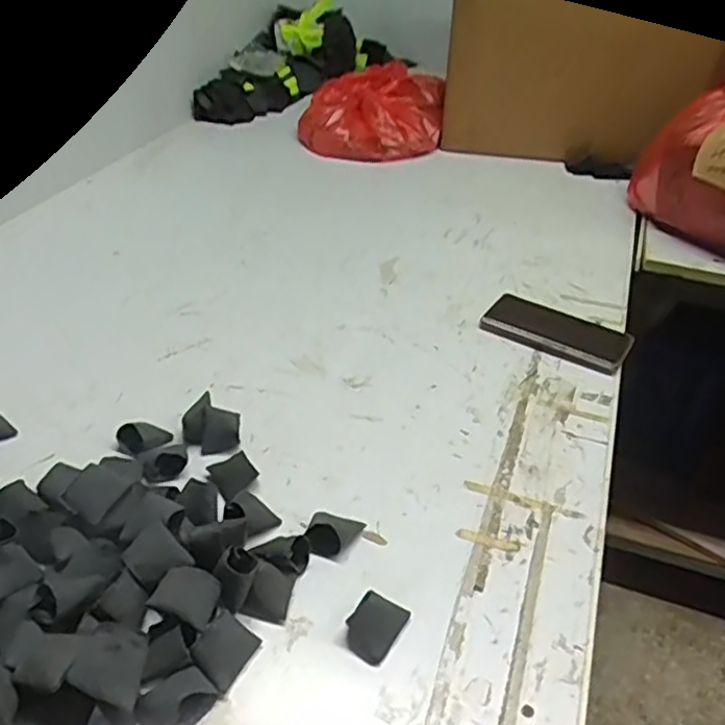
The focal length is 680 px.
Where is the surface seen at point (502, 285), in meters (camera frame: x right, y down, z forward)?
(0.178, -0.097, 0.864)

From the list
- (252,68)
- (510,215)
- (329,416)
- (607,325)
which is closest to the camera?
(329,416)

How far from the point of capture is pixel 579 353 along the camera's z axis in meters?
0.740

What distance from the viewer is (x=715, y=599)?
1.296 m

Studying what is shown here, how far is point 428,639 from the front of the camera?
0.486 metres

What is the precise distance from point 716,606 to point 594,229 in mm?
811

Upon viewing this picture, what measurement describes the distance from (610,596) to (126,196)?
3.848ft

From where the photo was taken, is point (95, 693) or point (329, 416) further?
point (329, 416)

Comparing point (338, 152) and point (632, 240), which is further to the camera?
point (338, 152)

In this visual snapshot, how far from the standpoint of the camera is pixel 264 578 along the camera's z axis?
1.634 ft

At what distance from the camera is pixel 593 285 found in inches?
34.22

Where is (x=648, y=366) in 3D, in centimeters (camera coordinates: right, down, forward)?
(47.4, 0.6, 112.6)

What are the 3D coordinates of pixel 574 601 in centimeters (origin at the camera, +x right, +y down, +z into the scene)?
(16.0, 18.1, 51.4)

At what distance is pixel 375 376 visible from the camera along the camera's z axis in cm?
72.2

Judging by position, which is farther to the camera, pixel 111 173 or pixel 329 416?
pixel 111 173

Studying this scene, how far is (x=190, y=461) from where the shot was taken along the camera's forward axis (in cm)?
62.1

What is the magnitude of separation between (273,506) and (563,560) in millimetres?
241

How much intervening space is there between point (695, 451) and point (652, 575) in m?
0.274

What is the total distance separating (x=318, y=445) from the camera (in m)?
0.642

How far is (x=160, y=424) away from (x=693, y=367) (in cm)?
83.2

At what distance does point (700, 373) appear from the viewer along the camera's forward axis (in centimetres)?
108.0

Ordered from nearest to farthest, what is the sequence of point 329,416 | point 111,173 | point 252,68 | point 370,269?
1. point 329,416
2. point 370,269
3. point 111,173
4. point 252,68

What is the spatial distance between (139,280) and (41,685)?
0.575 m
